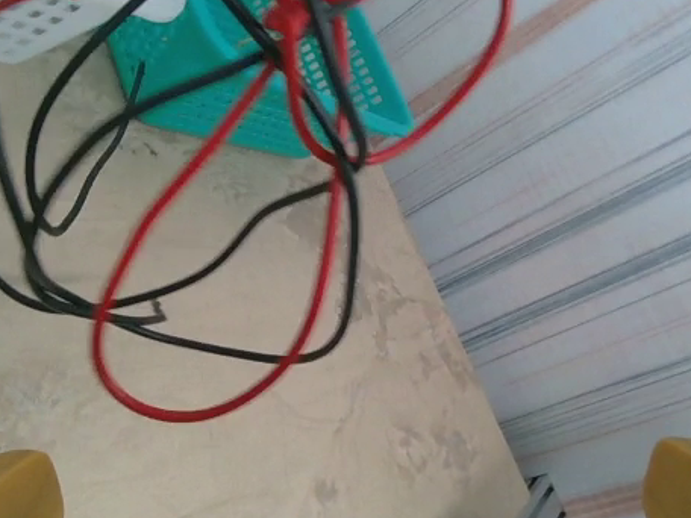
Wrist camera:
**Question:** From the camera, how far is pixel 223,317?
**Answer:** 382 millimetres

**Question:** How much distance lies between pixel 405,491 and pixel 567,112, point to point?
**Answer:** 461 millimetres

**Question:** How far away does pixel 641,14 sit from the point where this was shot?
**Answer:** 635 millimetres

**Question:** Estimate the distance from the camera to pixel 562,97.
**Answer:** 678 millimetres

**Question:** Would you say pixel 5,94 or pixel 567,112 is farther from the camera?
**Answer:** pixel 567,112

**Question:** What's the distance from my viewpoint to pixel 405,491?
**Answer:** 455 millimetres

